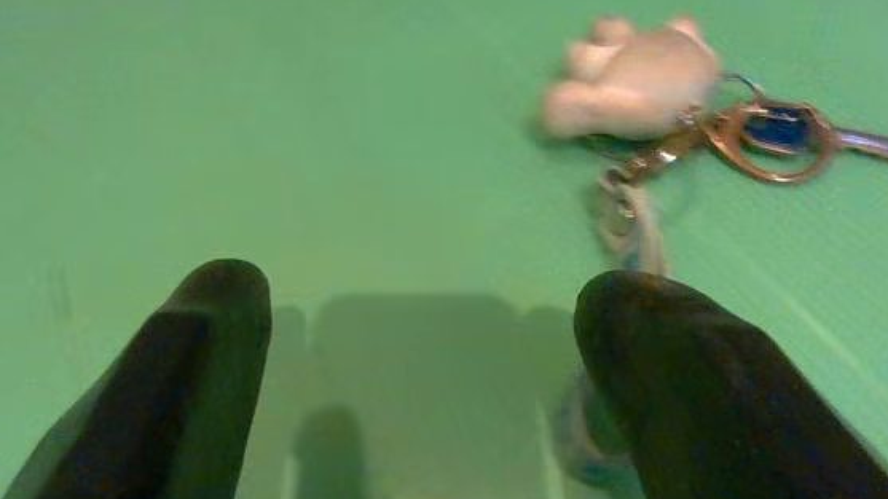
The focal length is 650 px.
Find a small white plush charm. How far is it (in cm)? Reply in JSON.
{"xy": [632, 80], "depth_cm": 14.9}
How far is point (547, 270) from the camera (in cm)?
14.6
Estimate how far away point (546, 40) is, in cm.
18.7
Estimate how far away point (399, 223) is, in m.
0.16
